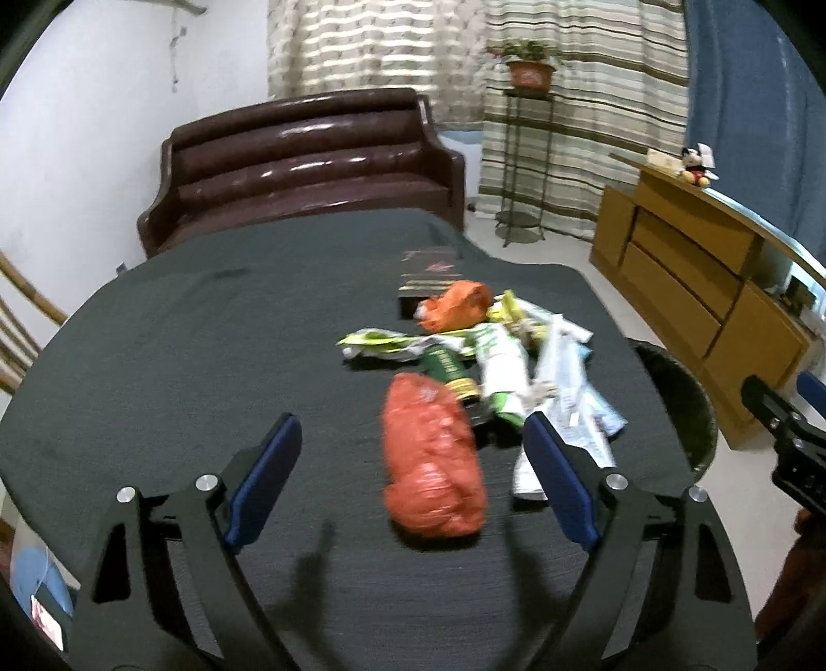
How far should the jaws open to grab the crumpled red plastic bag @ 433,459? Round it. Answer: 4 cm
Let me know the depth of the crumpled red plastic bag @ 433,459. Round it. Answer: 12 cm
